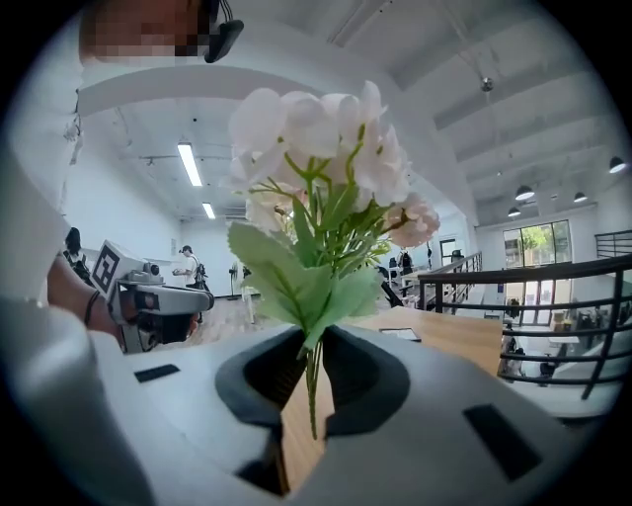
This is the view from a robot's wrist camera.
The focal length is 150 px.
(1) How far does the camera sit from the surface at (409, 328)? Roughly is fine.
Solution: About 0.7 m from the camera.
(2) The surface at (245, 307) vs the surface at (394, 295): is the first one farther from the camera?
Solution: Yes
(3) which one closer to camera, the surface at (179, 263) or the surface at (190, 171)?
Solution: The surface at (190, 171), I think.
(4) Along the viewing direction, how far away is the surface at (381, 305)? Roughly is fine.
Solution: That's 3.4 m.
